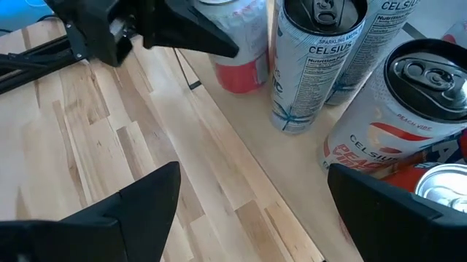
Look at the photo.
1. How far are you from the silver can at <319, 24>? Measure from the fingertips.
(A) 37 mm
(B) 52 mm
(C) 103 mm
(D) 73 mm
C
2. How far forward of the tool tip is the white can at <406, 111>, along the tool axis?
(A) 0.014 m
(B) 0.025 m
B
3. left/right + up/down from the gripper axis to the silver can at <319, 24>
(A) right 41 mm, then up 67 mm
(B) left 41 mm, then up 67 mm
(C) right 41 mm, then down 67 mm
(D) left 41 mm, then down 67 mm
A
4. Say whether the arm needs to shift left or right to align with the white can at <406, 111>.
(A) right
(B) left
A
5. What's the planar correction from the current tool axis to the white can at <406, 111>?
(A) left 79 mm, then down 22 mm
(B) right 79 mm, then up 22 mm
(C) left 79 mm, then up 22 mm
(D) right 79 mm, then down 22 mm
B
